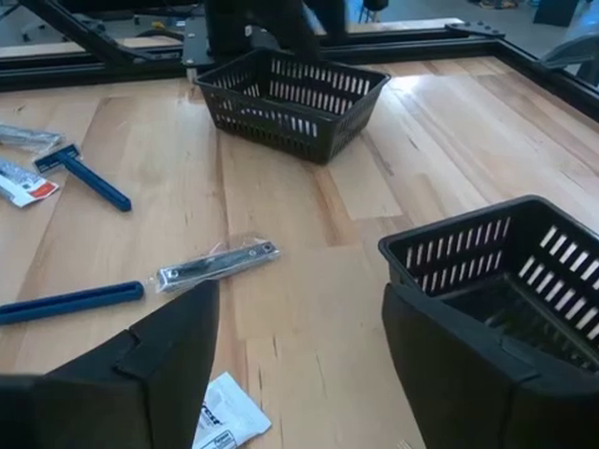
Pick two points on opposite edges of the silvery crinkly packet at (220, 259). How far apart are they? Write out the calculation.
True span ≈ 8.1 cm
Edge pixels: (155, 282), (271, 242)
Apparent span = √((271 − 155)² + (282 − 242)²) = 123 px
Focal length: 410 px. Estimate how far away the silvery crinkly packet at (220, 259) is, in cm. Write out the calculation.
Distance from the camera = focal length × true span ÷ apparent span = 410 × 8.1 ÷ 123 = 27.0 cm
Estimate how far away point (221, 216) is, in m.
0.314
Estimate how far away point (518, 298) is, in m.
0.242
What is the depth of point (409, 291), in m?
0.097
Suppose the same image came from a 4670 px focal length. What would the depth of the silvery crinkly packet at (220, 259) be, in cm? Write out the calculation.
Distance from the camera = focal length × true span ÷ apparent span = 4670 × 8.1 ÷ 123 = 307.5 cm
